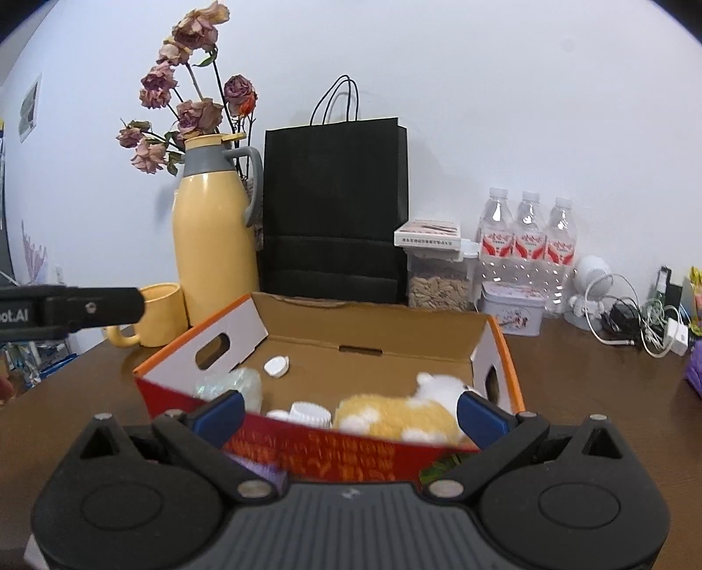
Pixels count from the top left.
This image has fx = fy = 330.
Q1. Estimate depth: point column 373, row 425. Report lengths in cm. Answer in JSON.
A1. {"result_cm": 22.8}

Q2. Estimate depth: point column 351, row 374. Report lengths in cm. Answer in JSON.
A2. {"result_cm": 38.7}

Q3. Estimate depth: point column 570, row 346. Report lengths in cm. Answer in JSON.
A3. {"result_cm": 43.4}

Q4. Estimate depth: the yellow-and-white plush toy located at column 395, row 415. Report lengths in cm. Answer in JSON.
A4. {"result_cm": 23.4}

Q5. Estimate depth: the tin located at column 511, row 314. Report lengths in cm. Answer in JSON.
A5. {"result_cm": 46.8}

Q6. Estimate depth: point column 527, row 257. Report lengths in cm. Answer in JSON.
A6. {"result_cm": 50.3}

